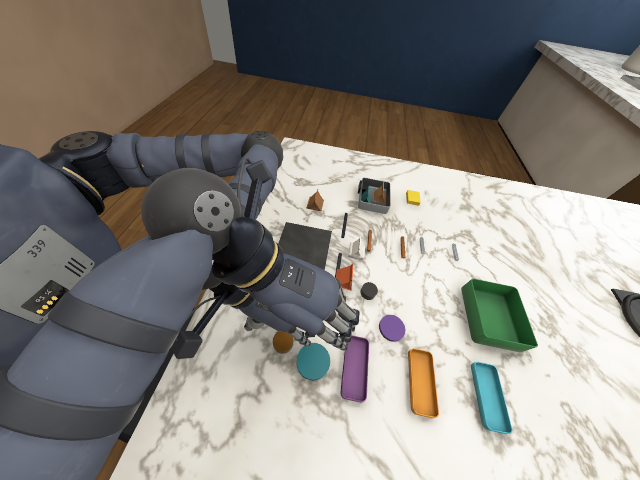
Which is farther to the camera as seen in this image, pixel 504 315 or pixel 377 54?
pixel 377 54

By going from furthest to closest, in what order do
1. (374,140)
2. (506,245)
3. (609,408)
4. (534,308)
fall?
(374,140) → (506,245) → (534,308) → (609,408)

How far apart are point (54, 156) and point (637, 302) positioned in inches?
55.44

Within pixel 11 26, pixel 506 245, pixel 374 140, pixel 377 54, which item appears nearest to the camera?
pixel 506 245

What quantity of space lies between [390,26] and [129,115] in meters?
3.168

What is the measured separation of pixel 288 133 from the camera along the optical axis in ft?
9.152

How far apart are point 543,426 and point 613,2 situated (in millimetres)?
4390

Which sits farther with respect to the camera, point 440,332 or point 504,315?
point 504,315

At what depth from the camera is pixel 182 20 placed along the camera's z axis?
2.997m

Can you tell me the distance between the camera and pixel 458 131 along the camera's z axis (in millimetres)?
3251

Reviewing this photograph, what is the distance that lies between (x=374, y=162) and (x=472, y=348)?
0.715 m

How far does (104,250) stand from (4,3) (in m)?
2.373

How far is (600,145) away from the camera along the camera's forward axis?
6.642 ft

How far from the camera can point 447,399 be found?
0.498 m

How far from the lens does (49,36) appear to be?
177.3 centimetres

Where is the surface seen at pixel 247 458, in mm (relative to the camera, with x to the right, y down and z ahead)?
(-123, 370, 414)

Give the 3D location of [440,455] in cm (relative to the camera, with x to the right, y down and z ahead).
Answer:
(21.8, 39.0, 44.2)

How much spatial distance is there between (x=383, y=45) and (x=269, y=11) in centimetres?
150.3

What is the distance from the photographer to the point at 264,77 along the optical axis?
12.064 feet

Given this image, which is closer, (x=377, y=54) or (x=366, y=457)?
(x=366, y=457)

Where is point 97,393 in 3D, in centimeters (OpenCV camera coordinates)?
(-12.2, 8.4, 13.4)

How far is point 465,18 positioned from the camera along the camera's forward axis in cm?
283.0

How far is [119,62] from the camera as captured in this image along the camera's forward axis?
232.3cm
